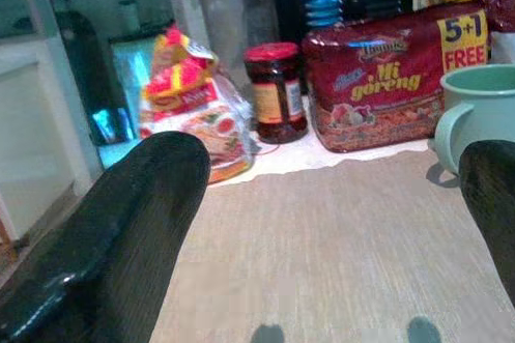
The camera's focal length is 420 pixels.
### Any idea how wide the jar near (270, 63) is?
My estimate is 5.2 centimeters.

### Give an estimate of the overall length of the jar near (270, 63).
11.3 centimeters end to end.

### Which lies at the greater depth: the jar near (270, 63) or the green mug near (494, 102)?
Looks like the jar.

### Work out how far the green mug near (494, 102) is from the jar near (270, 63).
Around 23.8 centimeters.

